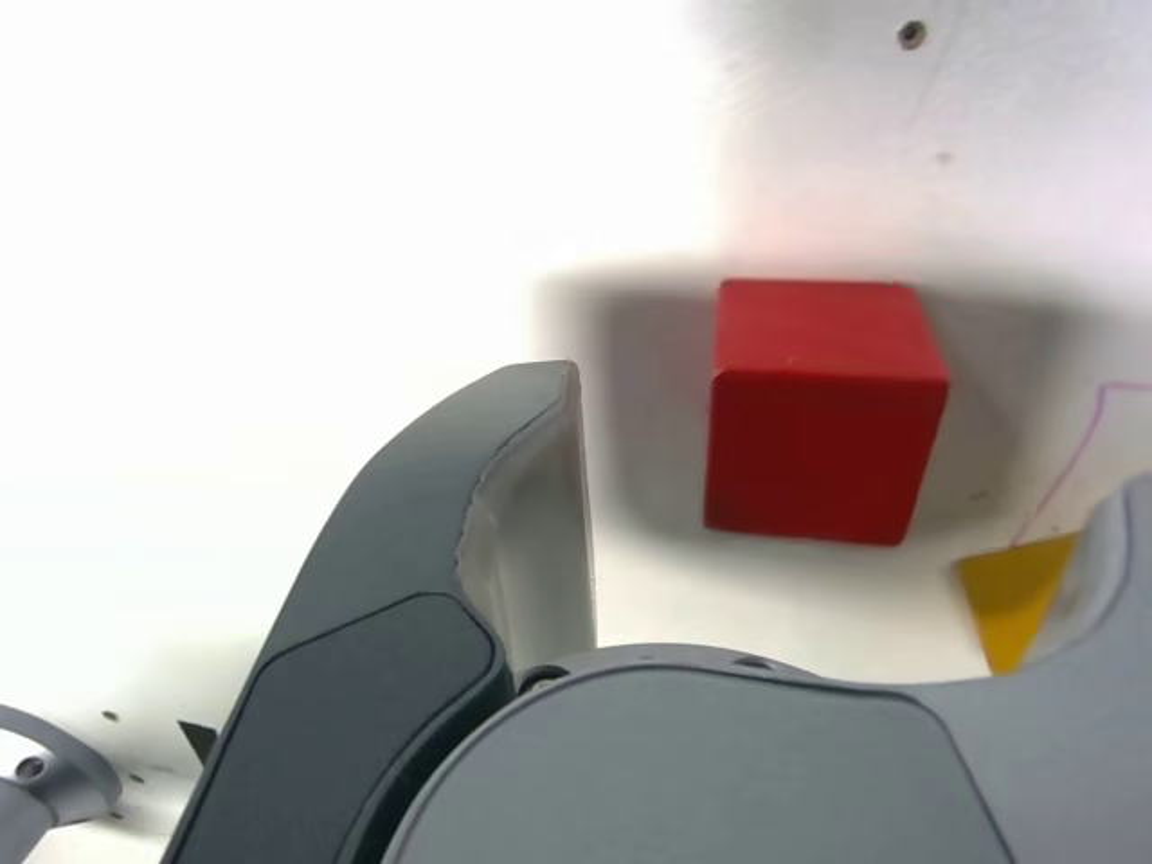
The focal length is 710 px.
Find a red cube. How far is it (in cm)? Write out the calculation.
Location: (825, 434)
Endpoints: (712, 403), (942, 418)
Apparent size = √((942 - 712)² + (418 - 403)²) = 230 px
Real size ≈ 3.8 cm
Distance = focal length · real size / apparent size = 710 · 3.8 / 230 = 11.7 cm
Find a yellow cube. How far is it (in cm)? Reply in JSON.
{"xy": [1019, 602], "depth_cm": 19.1}
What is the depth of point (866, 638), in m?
0.213
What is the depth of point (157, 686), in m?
0.323
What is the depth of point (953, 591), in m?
0.196
